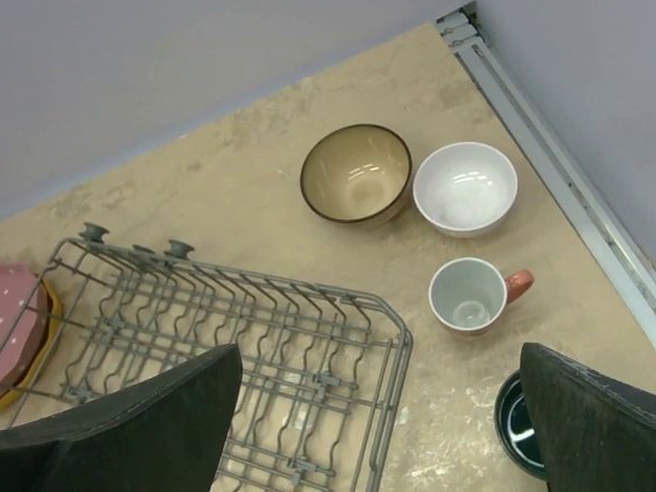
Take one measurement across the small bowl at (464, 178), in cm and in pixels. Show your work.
Real span ≈ 11.0 cm
Edge pixels: (413, 189), (516, 189)
Span in the image = 516 - 413 = 103 px
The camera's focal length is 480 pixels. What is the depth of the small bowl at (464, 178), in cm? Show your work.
Distance = focal length * real span / span in the image = 480 * 11.0 / 103 = 51.3 cm
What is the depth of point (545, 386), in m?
0.121
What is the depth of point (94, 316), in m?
0.607
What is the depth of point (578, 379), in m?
0.104
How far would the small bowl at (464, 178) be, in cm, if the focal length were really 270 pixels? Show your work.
Distance = focal length * real span / span in the image = 270 * 11.0 / 103 = 28.8 cm
